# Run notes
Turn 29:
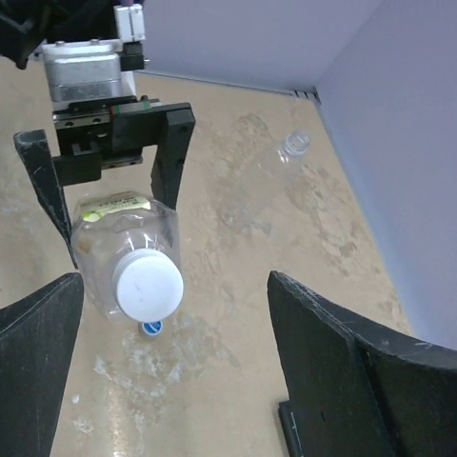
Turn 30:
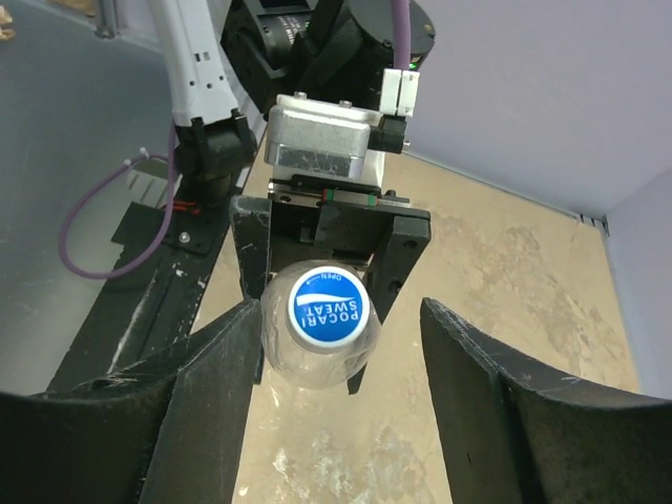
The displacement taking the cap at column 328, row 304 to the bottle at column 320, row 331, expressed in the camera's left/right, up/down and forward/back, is 0.2 cm to the left, 0.9 cm down and 0.2 cm back.
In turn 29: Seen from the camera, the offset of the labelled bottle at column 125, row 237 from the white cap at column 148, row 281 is 1.9 cm to the left, 2.4 cm up and 4.5 cm forward.
